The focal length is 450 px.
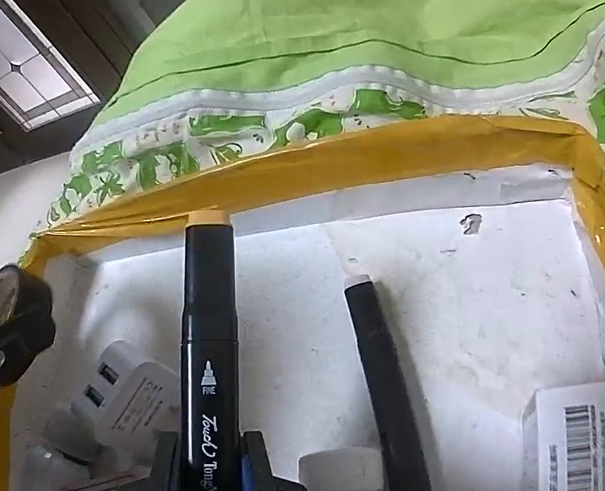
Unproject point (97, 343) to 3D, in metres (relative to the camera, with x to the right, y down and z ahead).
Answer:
(-0.117, 0.054, 0.233)

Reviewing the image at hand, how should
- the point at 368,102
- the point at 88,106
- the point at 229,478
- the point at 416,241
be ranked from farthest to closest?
1. the point at 88,106
2. the point at 368,102
3. the point at 416,241
4. the point at 229,478

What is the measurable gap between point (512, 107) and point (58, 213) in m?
0.333

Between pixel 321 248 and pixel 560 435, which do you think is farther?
pixel 321 248

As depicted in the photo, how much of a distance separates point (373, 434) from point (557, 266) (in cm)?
10.5

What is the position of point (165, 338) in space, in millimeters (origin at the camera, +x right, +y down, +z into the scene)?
(-70, 47, 218)

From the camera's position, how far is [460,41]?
10.27 inches

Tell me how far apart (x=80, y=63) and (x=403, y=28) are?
131.6 centimetres

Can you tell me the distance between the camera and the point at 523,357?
0.157 metres

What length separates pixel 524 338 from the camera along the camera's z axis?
0.161 m

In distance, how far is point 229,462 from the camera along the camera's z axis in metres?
0.095

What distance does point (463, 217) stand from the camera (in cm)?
19.6

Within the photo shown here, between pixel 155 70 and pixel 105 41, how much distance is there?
1126 millimetres

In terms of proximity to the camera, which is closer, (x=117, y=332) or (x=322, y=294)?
(x=322, y=294)

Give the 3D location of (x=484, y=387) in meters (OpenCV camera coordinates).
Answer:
(0.072, 0.050, 0.157)

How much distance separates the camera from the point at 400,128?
0.576ft

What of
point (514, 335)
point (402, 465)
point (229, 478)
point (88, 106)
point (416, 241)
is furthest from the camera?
point (88, 106)

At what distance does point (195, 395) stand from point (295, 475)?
0.087 metres

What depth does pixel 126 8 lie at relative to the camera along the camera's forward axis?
104.8 cm

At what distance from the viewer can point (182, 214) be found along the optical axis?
22.6 centimetres

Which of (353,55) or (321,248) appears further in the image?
(353,55)

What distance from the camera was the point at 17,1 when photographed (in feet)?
3.380

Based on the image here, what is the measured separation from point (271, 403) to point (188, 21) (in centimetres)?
24.4
